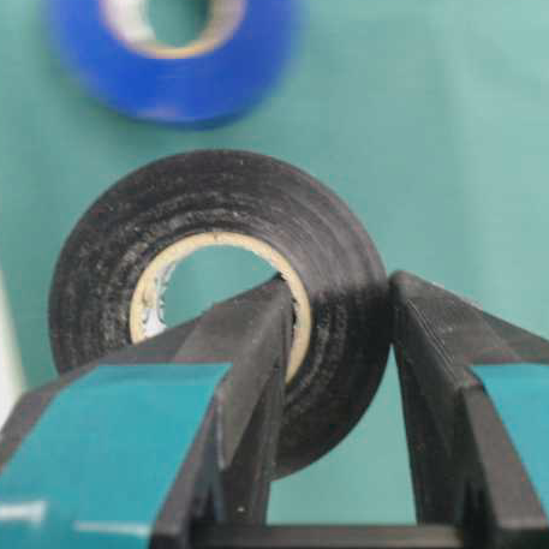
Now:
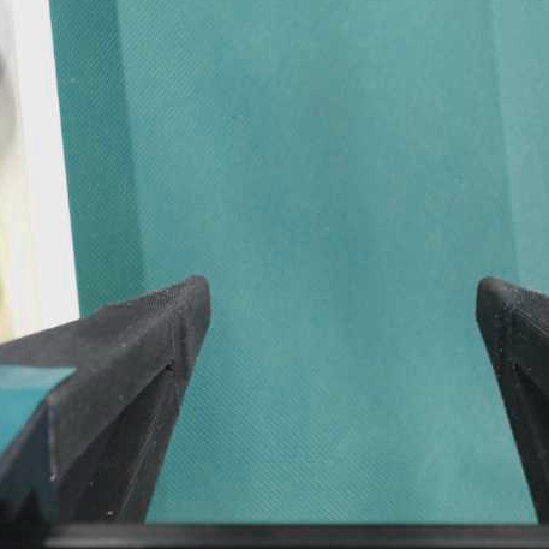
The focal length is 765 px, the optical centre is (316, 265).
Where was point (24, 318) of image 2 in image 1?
out of view
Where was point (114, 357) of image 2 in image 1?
on the gripper
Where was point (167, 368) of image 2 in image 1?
on the gripper
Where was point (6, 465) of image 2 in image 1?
on the gripper
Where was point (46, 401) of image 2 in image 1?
on the gripper
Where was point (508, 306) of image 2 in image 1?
on the gripper
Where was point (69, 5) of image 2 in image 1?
[20, 232]
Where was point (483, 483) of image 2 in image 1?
out of view
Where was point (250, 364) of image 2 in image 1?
out of view
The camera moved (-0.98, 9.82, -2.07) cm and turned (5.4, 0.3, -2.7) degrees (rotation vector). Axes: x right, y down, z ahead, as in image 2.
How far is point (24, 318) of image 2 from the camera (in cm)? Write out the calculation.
In image 1: out of view, so can't triangulate
Estimated depth ≈ 25.1 cm
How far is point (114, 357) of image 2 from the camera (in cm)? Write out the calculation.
In image 1: it moves with the camera, so can't triangulate
Estimated depth ≈ 11.7 cm
